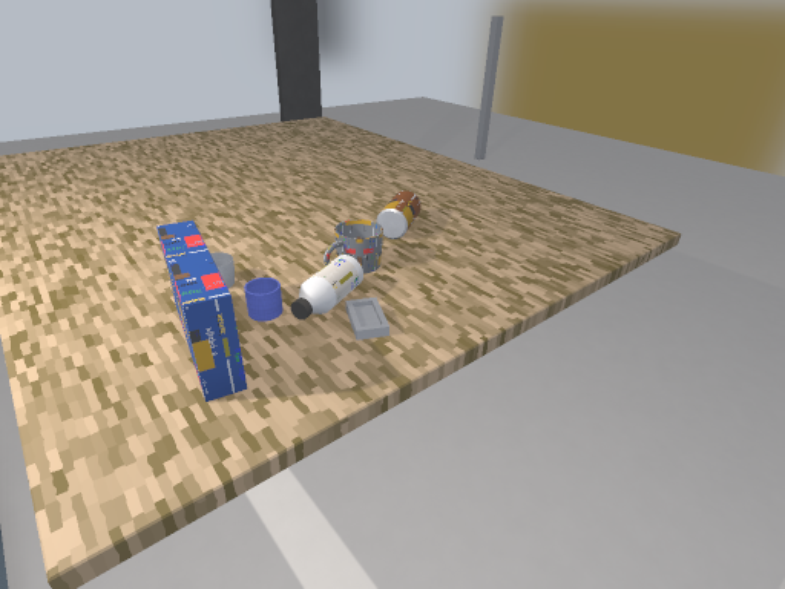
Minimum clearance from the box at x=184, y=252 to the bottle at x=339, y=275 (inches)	3.7
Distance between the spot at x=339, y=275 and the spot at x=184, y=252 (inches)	8.9
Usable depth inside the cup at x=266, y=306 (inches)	1.7
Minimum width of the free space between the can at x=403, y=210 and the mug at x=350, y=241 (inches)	3.1
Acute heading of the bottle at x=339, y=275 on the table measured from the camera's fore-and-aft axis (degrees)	25
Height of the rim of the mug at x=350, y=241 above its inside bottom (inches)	2.6
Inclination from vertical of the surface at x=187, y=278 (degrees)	90
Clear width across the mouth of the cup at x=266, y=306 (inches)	1.8
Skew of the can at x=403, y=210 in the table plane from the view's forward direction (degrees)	16
